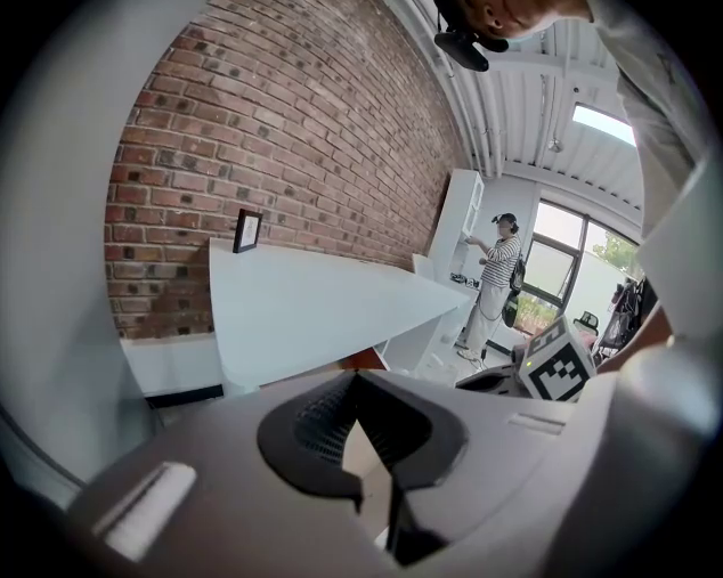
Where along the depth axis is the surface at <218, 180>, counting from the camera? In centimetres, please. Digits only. 39.7
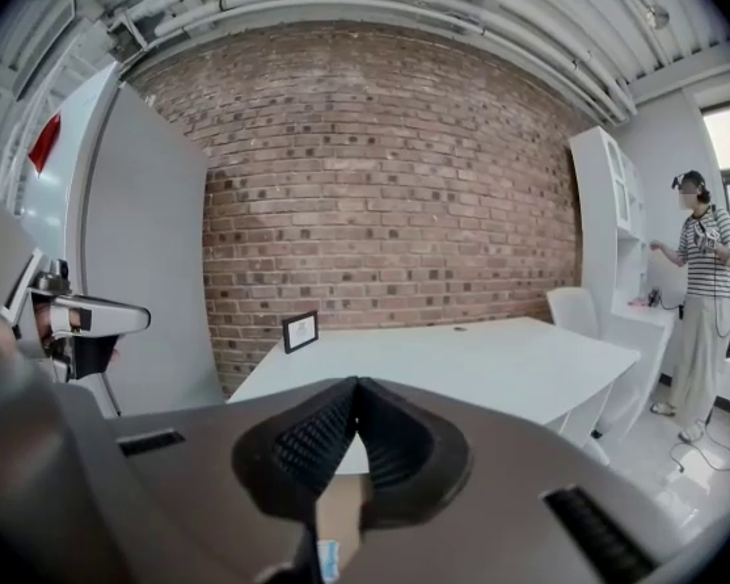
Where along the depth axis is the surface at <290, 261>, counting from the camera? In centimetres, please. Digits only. 77.1
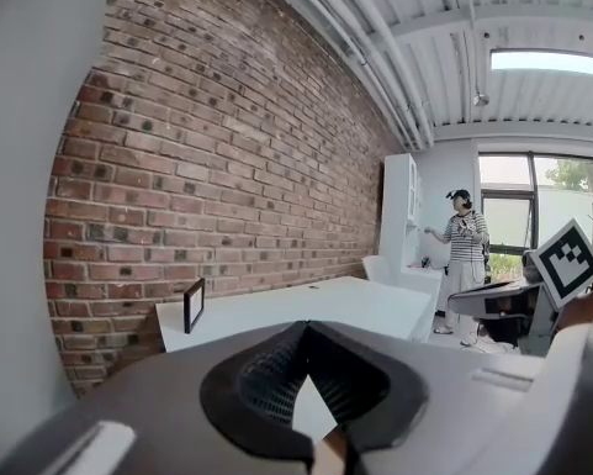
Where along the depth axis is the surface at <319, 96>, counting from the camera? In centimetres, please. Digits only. 102.8
